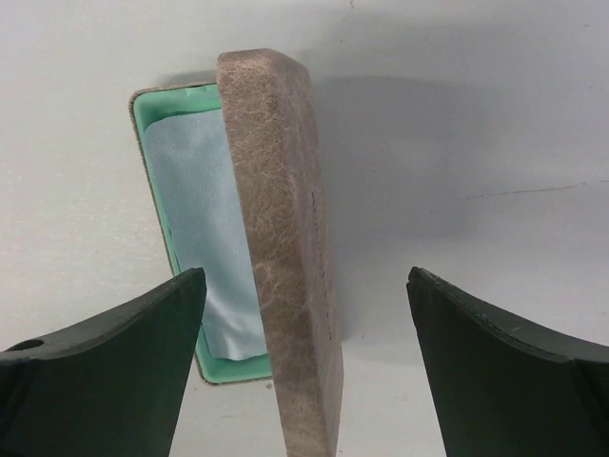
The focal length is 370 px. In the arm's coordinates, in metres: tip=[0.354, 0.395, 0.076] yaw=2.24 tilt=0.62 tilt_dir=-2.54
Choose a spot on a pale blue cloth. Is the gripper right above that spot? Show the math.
Pale blue cloth: at (188, 162)
Where the gripper would land: (305, 272)
Gap right in the image ≈ -0.057 m
Gap up in the image ≈ 0.040 m
Image right, in the arm's axes = (cos(yaw), sin(yaw)) = (cos(2.24), sin(2.24)) = (-0.620, 0.784)
Image up, in the arm's axes = (-sin(yaw), cos(yaw)) = (-0.784, -0.620)
Move = gap right · image right + gap up · image up = -0.057 · (-0.620, 0.784) + 0.040 · (-0.784, -0.620) = (0.004, -0.069) m
Goal = tip + move = (0.354, 0.395) + (0.004, -0.069) = (0.358, 0.326) m
Length of the move = √(0.004² + (-0.069)²) = 0.069 m
Lined up (within 0.02 m)? 0.069 ≥ 0.02, so no
